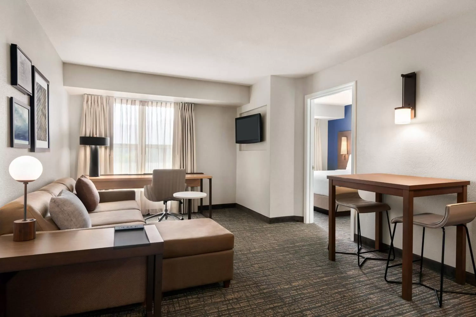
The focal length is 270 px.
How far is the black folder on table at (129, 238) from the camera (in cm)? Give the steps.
Edge pixels: (113, 239), (148, 237)
Actual size ≈ 21.0 cm
Size in the image = √((148 - 113)² + (239 - 237)²) = 35 px
Depth = focal length · actual size / size in the image = 270 · 21.0 / 35 = 162.0 cm
